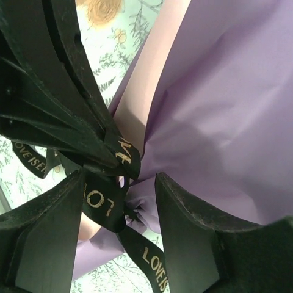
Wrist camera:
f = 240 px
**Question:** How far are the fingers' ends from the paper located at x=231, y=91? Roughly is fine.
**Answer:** My estimate: 4 in.

